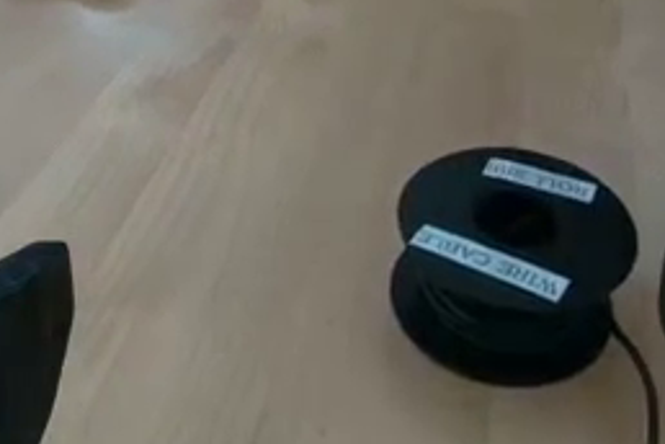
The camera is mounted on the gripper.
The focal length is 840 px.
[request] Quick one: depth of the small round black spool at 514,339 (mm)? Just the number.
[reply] 230
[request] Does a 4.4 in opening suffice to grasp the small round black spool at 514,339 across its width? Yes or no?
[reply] Yes
